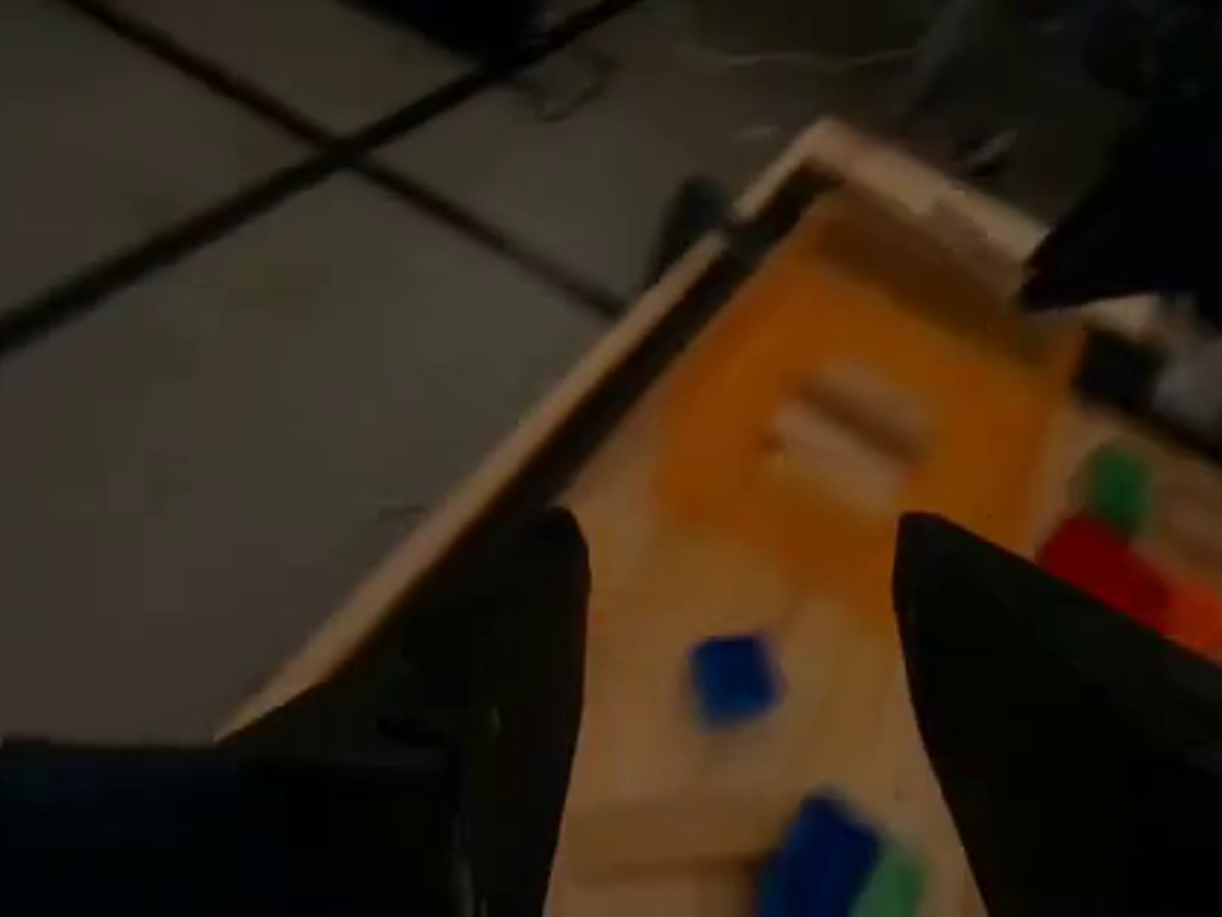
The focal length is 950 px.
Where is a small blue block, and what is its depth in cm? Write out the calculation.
Pixel: (734, 672)
Edges: (723, 635), (745, 717)
Span in the image = √((745 − 723)² + (717 − 635)²) = 85 px
Actual span ≈ 3.6 cm
Depth = focal length × actual span ÷ span in the image = 950 × 3.6 ÷ 85 = 40.2 cm
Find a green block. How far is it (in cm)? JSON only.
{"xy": [1117, 481], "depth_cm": 57.1}
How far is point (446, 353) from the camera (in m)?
1.658
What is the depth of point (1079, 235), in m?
0.433
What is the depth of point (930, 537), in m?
0.099
